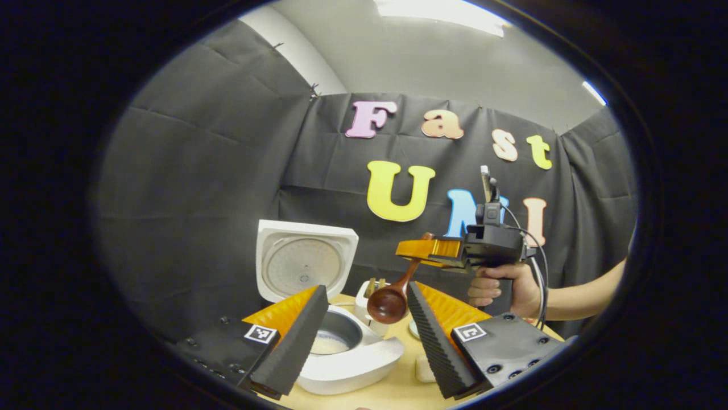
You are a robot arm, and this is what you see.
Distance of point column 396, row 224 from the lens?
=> 0.90 m.
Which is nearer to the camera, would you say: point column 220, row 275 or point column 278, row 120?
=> Point column 220, row 275.
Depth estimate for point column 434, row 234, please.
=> 0.86 m.
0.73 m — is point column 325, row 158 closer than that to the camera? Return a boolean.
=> False
